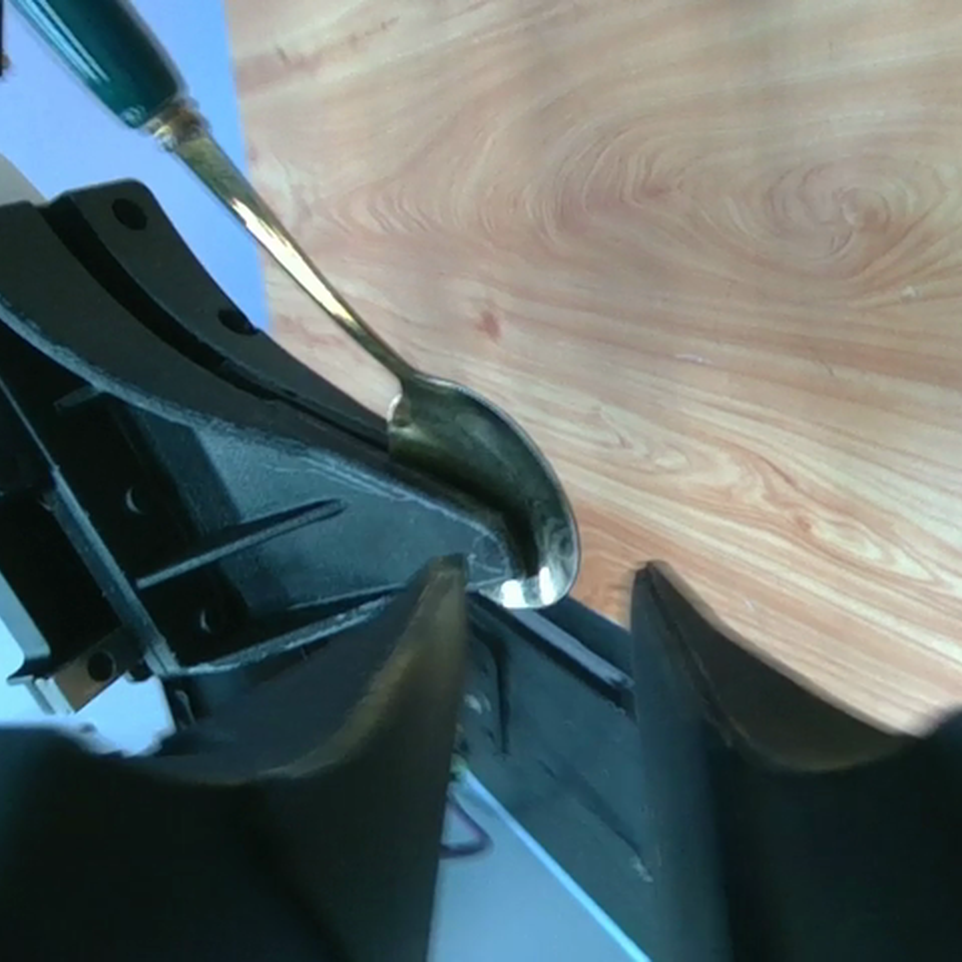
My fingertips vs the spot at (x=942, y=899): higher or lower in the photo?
In the photo, the fingertips appear higher than the spot at (x=942, y=899).
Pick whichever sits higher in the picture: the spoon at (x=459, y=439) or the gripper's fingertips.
In the picture, the spoon at (x=459, y=439) appears higher than the gripper's fingertips.
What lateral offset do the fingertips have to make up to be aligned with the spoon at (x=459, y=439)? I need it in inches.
Roughly 0.6 in to the left for the spoon at (x=459, y=439).
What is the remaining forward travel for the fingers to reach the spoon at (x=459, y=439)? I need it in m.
Still 0.025 m.
